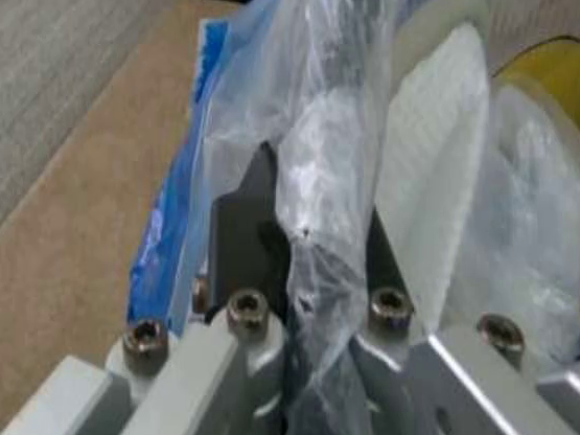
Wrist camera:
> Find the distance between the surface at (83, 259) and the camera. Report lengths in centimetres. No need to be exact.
approx. 57 centimetres
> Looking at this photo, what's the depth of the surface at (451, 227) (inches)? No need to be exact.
approx. 6 inches
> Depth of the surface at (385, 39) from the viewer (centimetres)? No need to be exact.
approx. 11 centimetres
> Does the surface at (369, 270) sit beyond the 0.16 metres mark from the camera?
no
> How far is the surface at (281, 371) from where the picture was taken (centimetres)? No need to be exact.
approx. 10 centimetres
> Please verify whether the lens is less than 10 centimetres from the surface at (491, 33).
no
